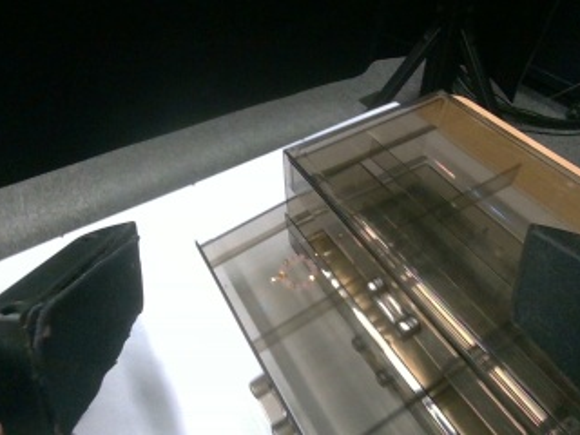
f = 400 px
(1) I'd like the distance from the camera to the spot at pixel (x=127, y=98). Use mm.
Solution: 1193 millimetres
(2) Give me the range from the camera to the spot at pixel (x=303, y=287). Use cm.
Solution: 29.1 centimetres
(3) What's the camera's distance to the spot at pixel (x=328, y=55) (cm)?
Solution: 140.5 centimetres
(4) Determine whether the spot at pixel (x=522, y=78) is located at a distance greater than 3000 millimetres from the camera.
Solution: no
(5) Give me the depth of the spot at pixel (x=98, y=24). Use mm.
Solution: 1025 millimetres
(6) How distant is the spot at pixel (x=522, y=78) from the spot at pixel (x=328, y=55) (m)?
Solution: 0.753 metres
